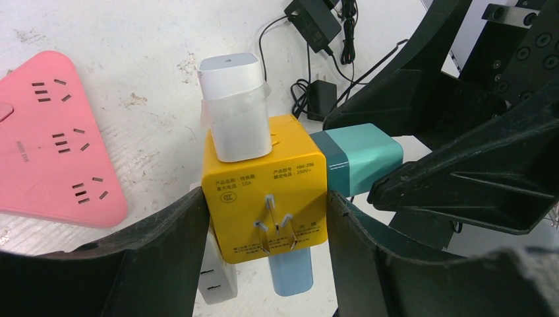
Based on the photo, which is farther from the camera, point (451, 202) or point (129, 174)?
point (129, 174)

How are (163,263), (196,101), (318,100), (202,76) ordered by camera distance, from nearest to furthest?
1. (163,263)
2. (202,76)
3. (196,101)
4. (318,100)

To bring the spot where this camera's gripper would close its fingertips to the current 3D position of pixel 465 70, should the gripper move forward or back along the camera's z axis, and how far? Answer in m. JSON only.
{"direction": "forward", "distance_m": 0.037}

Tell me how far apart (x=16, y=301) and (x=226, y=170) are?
88mm

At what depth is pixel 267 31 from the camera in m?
0.378

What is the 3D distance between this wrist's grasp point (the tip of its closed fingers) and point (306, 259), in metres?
0.050

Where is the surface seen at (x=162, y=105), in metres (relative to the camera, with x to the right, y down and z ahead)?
(-0.120, -0.058, 0.296)

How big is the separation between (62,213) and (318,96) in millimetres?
298

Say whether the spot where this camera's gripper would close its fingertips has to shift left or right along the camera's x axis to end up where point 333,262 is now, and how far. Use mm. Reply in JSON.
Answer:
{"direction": "right", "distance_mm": 30}

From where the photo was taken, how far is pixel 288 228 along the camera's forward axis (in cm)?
14.6

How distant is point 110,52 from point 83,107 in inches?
2.97

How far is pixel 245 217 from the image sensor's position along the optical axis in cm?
13.9

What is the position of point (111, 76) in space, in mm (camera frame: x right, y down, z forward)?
(-162, -83, 275)

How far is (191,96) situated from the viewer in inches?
12.34

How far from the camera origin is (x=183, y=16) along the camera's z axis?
12.62 inches

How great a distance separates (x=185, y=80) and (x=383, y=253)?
0.971 feet

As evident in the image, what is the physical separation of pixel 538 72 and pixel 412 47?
6.6cm

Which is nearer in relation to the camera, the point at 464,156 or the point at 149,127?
the point at 464,156

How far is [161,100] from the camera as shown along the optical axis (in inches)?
11.67

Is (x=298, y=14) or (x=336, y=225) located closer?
(x=336, y=225)

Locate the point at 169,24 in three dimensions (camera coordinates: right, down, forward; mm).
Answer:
(-119, -151, 311)

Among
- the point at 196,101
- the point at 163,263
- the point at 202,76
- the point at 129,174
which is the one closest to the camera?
the point at 163,263

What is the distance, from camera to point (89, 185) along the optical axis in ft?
0.744

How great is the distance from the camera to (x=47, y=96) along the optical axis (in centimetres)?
21.9

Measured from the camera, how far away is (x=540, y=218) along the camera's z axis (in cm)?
13.6

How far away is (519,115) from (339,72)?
33.1 centimetres

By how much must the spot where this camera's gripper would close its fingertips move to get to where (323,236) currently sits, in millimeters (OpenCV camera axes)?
(30, 23, 5)
